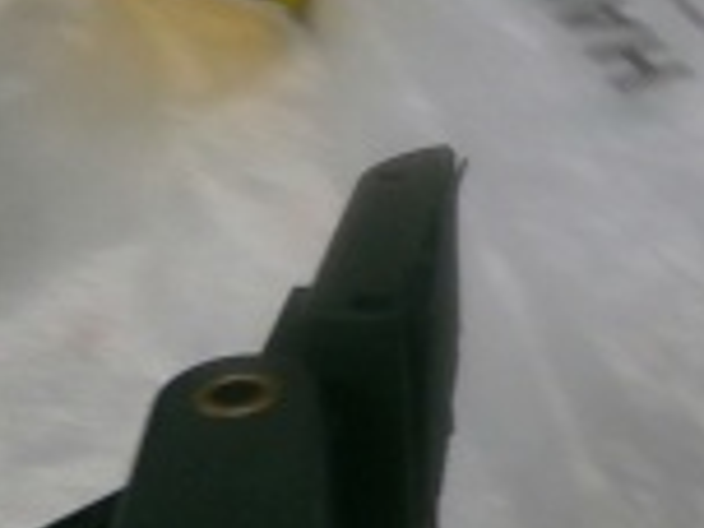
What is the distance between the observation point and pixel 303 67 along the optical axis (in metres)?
0.20

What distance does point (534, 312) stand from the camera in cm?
16.1

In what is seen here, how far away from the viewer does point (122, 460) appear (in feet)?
0.53

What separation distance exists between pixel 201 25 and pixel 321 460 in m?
0.17

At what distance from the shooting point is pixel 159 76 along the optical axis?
0.21 metres

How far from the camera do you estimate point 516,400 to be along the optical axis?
0.15 metres

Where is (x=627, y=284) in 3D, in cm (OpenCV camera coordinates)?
(4.5, 0.4, 16.0)

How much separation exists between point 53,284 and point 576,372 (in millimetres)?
90

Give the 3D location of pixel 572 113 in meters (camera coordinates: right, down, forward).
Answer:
(0.041, -0.028, 0.184)

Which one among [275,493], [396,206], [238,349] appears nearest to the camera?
[275,493]

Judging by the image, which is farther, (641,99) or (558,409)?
(641,99)

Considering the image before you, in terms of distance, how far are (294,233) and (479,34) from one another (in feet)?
0.19

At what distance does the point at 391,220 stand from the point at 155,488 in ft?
0.12

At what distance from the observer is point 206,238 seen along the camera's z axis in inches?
7.18

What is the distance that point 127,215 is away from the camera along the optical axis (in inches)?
7.45

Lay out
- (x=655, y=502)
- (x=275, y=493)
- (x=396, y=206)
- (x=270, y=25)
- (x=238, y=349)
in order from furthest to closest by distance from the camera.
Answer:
1. (x=270, y=25)
2. (x=238, y=349)
3. (x=655, y=502)
4. (x=396, y=206)
5. (x=275, y=493)

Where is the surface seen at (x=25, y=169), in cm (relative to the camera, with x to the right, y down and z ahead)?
(-6.0, -1.8, 20.1)

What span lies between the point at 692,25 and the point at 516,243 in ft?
0.21

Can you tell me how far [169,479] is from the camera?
67 mm

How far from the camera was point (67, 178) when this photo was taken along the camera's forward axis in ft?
0.65

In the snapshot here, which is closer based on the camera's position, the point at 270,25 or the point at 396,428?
the point at 396,428

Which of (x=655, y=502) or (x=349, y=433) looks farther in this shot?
(x=655, y=502)
